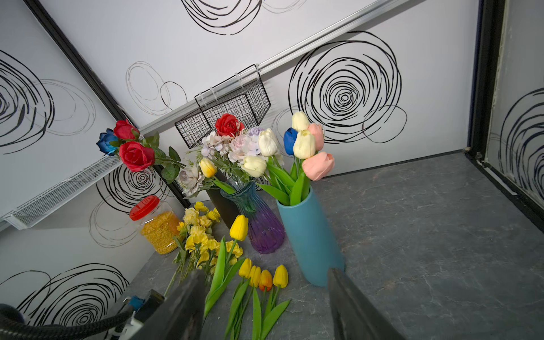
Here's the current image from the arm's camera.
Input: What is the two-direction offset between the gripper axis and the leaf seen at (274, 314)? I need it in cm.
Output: 1.7 cm right and 35.1 cm down
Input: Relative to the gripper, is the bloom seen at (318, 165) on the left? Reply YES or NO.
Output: NO
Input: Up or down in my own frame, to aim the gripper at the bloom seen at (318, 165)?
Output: Down
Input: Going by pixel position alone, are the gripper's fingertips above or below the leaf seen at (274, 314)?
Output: Above
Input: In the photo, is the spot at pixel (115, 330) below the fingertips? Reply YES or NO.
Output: YES
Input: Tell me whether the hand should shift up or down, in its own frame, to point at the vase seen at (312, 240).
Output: Down
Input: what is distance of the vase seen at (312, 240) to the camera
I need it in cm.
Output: About 35.6 cm
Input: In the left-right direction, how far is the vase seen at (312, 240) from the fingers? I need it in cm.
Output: 8.5 cm right
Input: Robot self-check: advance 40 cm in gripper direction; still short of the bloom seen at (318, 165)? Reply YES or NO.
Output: NO
